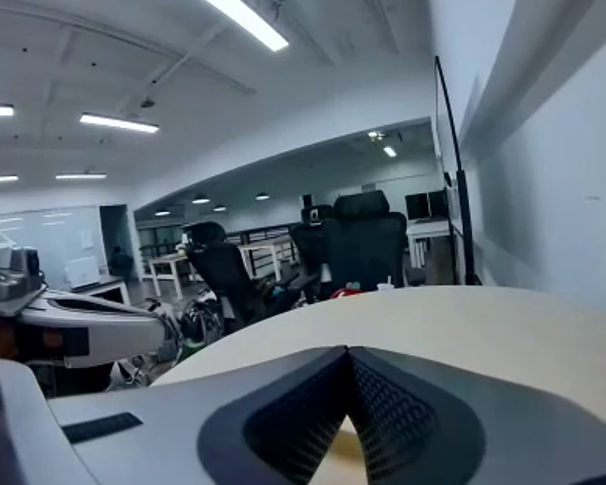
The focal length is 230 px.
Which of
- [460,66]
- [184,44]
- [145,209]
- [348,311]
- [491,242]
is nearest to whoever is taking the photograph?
[348,311]

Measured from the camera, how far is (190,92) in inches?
138.38

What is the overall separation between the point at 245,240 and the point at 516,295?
427.1 cm

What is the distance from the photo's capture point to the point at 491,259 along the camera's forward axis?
1556 millimetres

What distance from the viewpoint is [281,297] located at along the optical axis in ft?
5.775

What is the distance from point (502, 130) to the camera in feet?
2.992

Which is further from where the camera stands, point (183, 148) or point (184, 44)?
point (183, 148)

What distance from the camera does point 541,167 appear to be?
23.05 inches

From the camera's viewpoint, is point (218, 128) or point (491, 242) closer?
point (491, 242)

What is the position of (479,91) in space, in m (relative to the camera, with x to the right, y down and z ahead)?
(0.768, -0.692, 0.738)

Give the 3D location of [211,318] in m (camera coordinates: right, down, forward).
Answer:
(-0.889, 0.724, 2.199)

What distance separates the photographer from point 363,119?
9.388 feet

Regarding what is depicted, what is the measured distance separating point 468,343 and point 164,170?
6.165 meters

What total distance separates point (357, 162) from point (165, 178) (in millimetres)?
4386

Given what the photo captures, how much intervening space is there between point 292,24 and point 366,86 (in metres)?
1.290

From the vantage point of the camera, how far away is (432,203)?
3.779 metres

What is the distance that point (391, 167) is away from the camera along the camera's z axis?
4642 mm

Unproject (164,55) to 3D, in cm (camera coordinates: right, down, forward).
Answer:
(-192.6, -234.2, 239.7)

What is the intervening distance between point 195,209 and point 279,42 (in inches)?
189.52

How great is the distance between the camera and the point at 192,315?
221.7cm

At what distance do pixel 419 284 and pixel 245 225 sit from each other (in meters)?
4.896

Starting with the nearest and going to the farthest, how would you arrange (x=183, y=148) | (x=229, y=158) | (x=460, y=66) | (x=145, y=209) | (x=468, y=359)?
(x=468, y=359), (x=460, y=66), (x=229, y=158), (x=183, y=148), (x=145, y=209)

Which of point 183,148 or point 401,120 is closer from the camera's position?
point 401,120
